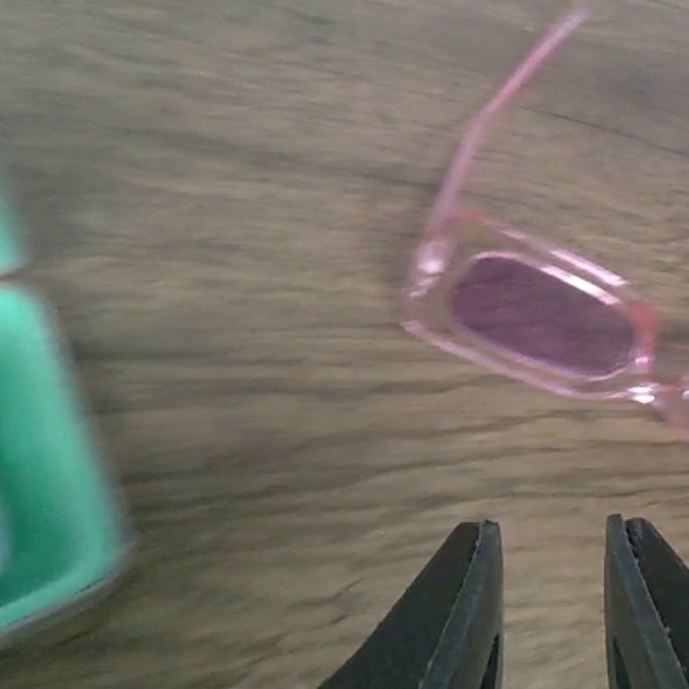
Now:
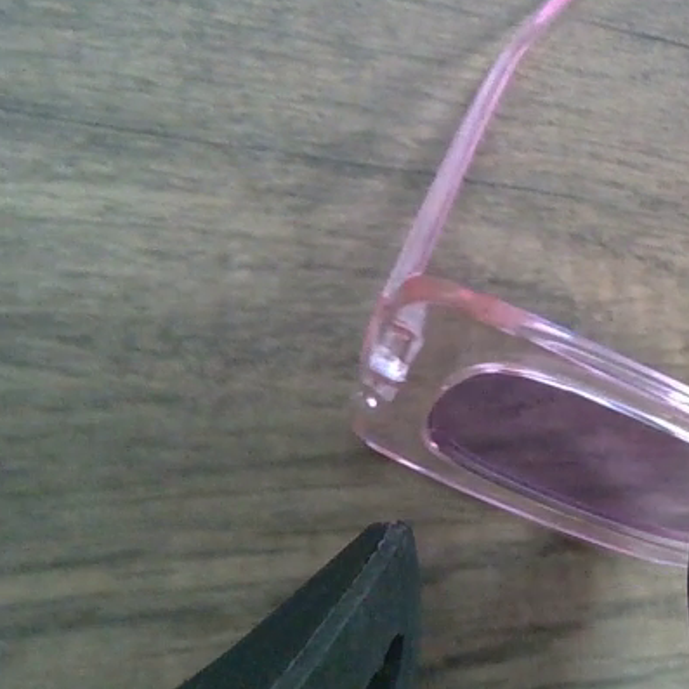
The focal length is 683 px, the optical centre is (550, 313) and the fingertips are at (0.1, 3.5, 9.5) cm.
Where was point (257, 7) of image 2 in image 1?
[334, 95]
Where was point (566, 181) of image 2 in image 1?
[513, 193]
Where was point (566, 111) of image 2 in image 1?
[512, 156]
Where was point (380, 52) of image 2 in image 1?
[404, 121]
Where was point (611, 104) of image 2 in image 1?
[538, 153]
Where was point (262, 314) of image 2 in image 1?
[350, 252]
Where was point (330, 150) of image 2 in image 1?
[380, 171]
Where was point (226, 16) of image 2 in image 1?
[317, 100]
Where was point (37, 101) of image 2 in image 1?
[224, 141]
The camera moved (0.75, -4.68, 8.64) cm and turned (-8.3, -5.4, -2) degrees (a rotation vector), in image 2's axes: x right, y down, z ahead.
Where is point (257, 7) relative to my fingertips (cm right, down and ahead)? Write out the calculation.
Match in image 1: (334, 95)
Lens distortion: small
Corrected for the turn = (334, 95) rotated by (8.3, 5.4, 2) degrees = (402, -20)
Shift in x = 402 − 257 = 145 px
Pixels from centre = 402 − 550 = -148 px
Depth = (focal length × move right − pixels from centre × move ahead) ÷ shift = (683 × 0.75 − (-148) × 8.64) ÷ 145 = (512.25 − (-1278.72)) ÷ 145 = 1790.97 ÷ 145 = 12.4 cm
Right of the camera = (x − centre x) × depth ÷ focal length = (257 − 550) × 12.4 ÷ 683 = -5.3 cm
Down from the camera = (y − centre y) × depth ÷ focal length = (7 − 313) × 12.4 ÷ 683 = -5.6 cm
Offset = (right, down, depth) − fingertips = (-5.3, -5.6, 12.4) − (0.1, 3.5, 9.5) = (-5.4, -9.1, 2.9) cm
Would the fingertips close on that exact spot? no
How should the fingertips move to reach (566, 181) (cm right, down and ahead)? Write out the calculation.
Match in image 1: (513, 193)
Lens distortion: small
Corrected for the turn = (513, 193) rotated by (8.3, 5.4, 2) degrees = (583, 87)
Shift in y = 87 − 181 = -94 px
Pixels from centre = 87 − 313 = -226 px
Depth = (focal length × move down − pixels from centre × move ahead) ÷ shift = (683 × (-4.68) − (-226) × 8.64) ÷ (-94) = (-3196.44 − (-1952.64)) ÷ (-94) = -1243.8 ÷ (-94) = 13.2 cm
Right of the camera = (x − centre x) × depth ÷ focal length = (566 − 550) × 13.2 ÷ 683 = 0.3 cm
Down from the camera = (y − centre y) × depth ÷ focal length = (181 − 313) × 13.2 ÷ 683 = -2.6 cm
Offset = (right, down, depth) − fingertips = (0.3, -2.6, 13.2) − (0.1, 3.5, 9.5) = (0.2, -6.1, 3.7) cm
Would the fingertips close on that exact spot? no
